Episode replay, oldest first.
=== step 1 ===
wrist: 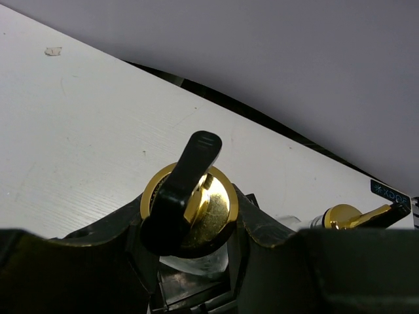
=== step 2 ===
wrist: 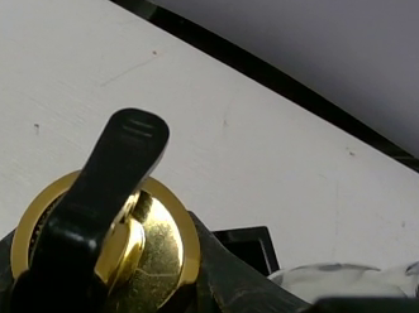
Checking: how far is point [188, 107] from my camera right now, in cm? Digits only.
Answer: 46.7
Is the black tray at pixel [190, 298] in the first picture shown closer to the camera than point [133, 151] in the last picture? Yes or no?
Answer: No
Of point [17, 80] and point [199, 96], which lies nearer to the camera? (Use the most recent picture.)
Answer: point [17, 80]
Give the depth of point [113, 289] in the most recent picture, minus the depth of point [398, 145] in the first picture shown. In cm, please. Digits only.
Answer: -40.1
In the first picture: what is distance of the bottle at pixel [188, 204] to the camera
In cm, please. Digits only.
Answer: 9.4
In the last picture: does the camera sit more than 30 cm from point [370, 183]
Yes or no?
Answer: Yes
